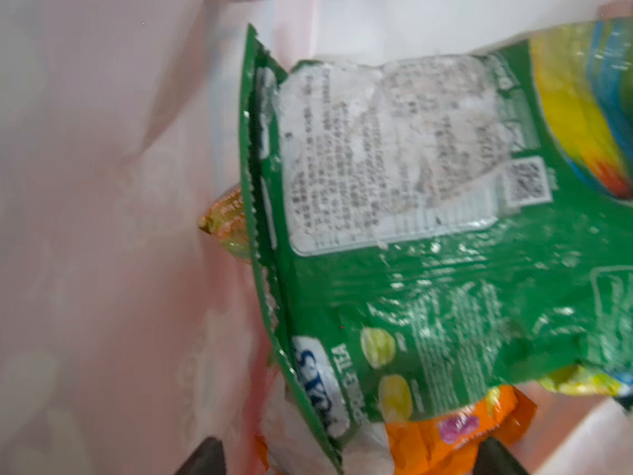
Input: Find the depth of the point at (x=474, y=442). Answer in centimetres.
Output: 14.4
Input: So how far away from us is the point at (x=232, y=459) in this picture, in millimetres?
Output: 184
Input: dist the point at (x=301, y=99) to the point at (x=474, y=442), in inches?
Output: 5.3
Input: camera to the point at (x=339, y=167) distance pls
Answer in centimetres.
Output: 11.3
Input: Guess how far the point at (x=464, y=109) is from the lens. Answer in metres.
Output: 0.111
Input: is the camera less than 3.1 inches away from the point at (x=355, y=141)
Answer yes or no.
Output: No
